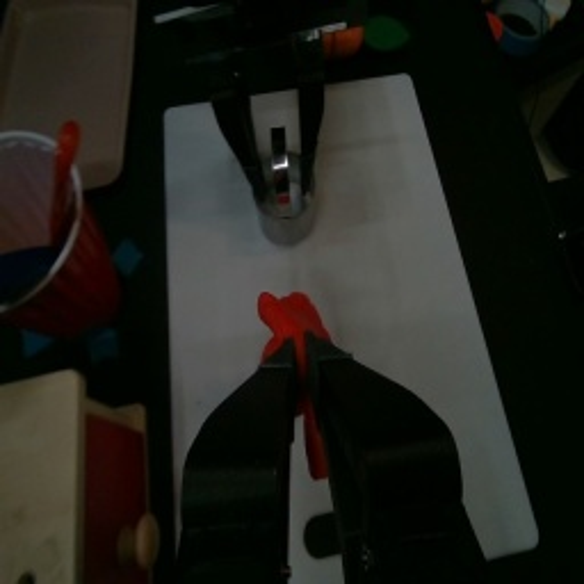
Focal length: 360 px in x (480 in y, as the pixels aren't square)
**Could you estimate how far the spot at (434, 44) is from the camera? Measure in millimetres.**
453 millimetres

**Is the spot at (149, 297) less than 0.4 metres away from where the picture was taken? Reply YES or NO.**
YES

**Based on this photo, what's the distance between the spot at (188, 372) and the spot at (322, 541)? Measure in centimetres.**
15.6 centimetres

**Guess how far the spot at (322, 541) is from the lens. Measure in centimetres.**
28.0 centimetres

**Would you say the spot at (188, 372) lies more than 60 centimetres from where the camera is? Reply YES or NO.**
NO

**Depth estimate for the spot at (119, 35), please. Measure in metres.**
0.448 metres

